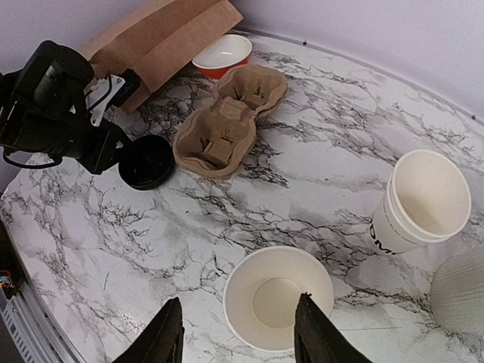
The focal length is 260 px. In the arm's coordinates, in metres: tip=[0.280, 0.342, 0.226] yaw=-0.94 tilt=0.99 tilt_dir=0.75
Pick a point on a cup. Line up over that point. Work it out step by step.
Cup: pixel (424, 208)
Where the gripper would land: (268, 315)
Offset right in the image ~ 0.188 m
Offset up in the image ~ 0.089 m
Image right, in the arm's axes = (cos(yaw), sin(yaw)) = (cos(-0.94), sin(-0.94)) = (0.590, -0.808)
Image up, in the arm's axes = (-sin(yaw), cos(yaw)) = (0.808, 0.590)
Move = offset right * image right + offset up * image up = 0.188 * (0.590, -0.808) + 0.089 * (0.808, 0.590) = (0.183, -0.099) m
New position = tip + move = (0.280, 0.342) + (0.183, -0.099) = (0.463, 0.243) m
Distance to move = sqrt(0.183**2 + (-0.099)**2) = 0.208 m
Already lined up (within 0.02 m)? 0.208 >= 0.02, so no
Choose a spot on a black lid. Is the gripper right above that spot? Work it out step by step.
Black lid: pixel (147, 164)
Where the gripper would land: (268, 315)
Offset right in the image ~ -0.172 m
Offset up in the image ~ 0.215 m
Image right, in the arm's axes = (cos(yaw), sin(yaw)) = (cos(-0.94), sin(-0.94)) = (0.590, -0.808)
Image up, in the arm's axes = (-sin(yaw), cos(yaw)) = (0.808, 0.590)
Move = offset right * image right + offset up * image up = -0.172 * (0.590, -0.808) + 0.215 * (0.808, 0.590) = (0.072, 0.266) m
New position = tip + move = (0.280, 0.342) + (0.072, 0.266) = (0.352, 0.608) m
Distance to move = sqrt(0.072**2 + 0.266**2) = 0.276 m
Lined up (within 0.02 m)? 0.276 >= 0.02, so no
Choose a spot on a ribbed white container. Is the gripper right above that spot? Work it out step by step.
Ribbed white container: pixel (452, 279)
Where the gripper would land: (268, 315)
Offset right in the image ~ 0.218 m
Offset up in the image ~ 0.005 m
Image right, in the arm's axes = (cos(yaw), sin(yaw)) = (cos(-0.94), sin(-0.94)) = (0.590, -0.808)
Image up, in the arm's axes = (-sin(yaw), cos(yaw)) = (0.808, 0.590)
Move = offset right * image right + offset up * image up = 0.218 * (0.590, -0.808) + 0.005 * (0.808, 0.590) = (0.133, -0.173) m
New position = tip + move = (0.280, 0.342) + (0.133, -0.173) = (0.413, 0.169) m
Distance to move = sqrt(0.133**2 + (-0.173)**2) = 0.218 m
Lined up (within 0.02 m)? 0.218 >= 0.02, so no
